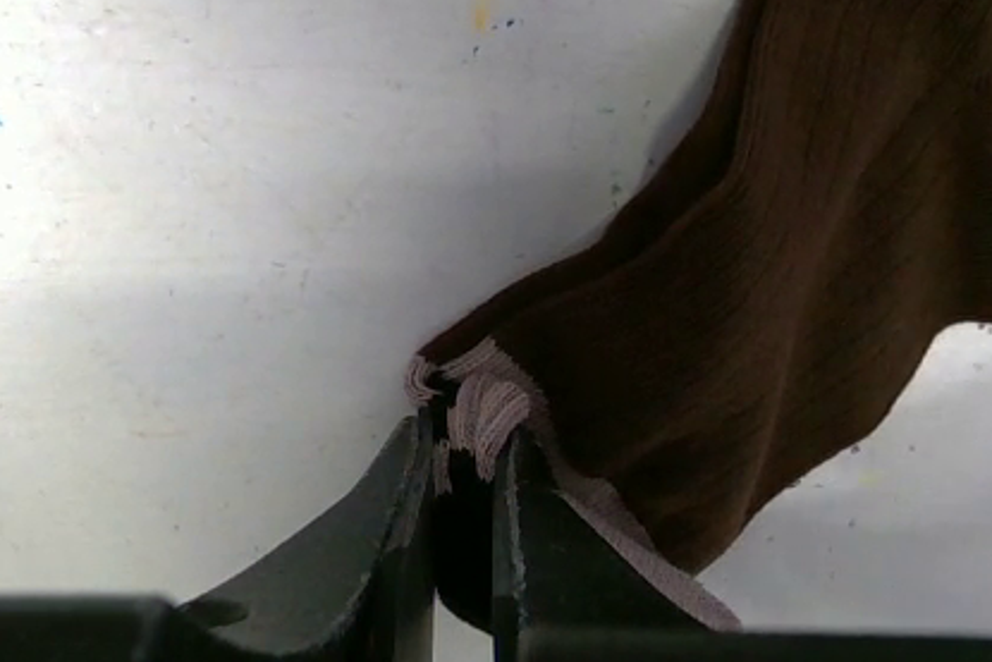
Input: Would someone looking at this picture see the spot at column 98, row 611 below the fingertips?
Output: yes
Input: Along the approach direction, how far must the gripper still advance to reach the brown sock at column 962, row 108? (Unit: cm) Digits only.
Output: 4.6
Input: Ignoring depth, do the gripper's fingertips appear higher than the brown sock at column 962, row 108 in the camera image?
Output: no
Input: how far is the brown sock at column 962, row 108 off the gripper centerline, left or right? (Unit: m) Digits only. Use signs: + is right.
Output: 0.080
